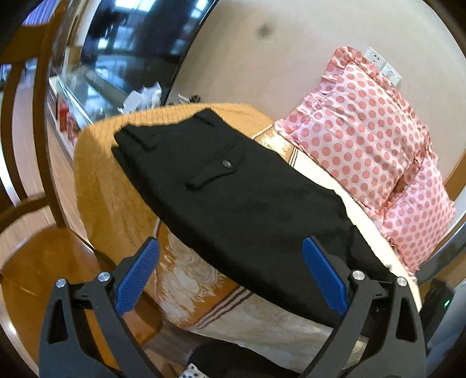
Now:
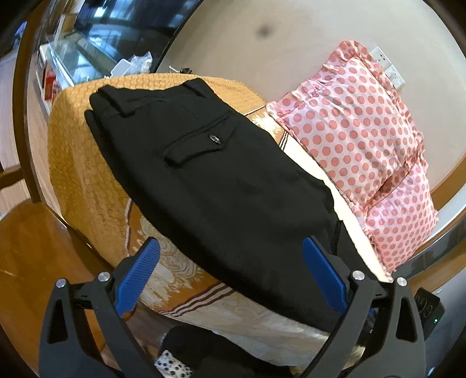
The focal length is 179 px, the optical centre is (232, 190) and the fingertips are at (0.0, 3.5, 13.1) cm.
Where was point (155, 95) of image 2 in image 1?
[171, 129]
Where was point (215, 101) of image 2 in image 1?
[225, 129]
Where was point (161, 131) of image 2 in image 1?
[180, 161]
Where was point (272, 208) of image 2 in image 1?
[283, 221]
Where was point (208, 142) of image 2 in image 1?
[222, 167]
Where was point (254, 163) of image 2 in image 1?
[264, 182]
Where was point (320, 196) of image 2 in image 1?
[331, 205]
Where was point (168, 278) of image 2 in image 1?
[193, 288]
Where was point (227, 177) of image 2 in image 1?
[240, 196]
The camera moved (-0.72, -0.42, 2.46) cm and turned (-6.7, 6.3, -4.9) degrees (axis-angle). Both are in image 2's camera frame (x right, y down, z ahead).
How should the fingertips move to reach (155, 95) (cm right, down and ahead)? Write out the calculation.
In image 1: (171, 129)
Lens distortion: too large to triangulate
Depth by eye ≈ 15.5 cm
Right of the camera ≈ -8.0 cm
Down from the camera ≈ -9.9 cm
From the fingertips = (right, down, depth) − fingertips = (-8.0, -9.9, 15.5) − (0.0, 3.5, 13.1) = (-8.0, -13.4, 2.4) cm
Between the fingers? no
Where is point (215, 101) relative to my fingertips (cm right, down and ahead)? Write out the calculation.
In image 1: (225, 129)
Lens distortion: small
Without the rotation = (225, 129) rotated by (6.7, -6.3, 4.9) degrees = (211, 103)
Disparity in x = 211 − 215 = -4 px, too small to triangulate
Depth by eye ≈ 22.4 cm
Right of the camera ≈ -2.2 cm
Down from the camera ≈ -12.3 cm
From the fingertips = (right, down, depth) − fingertips = (-2.2, -12.3, 22.4) − (0.0, 3.5, 13.1) = (-2.2, -15.8, 9.3) cm
Between the fingers? no
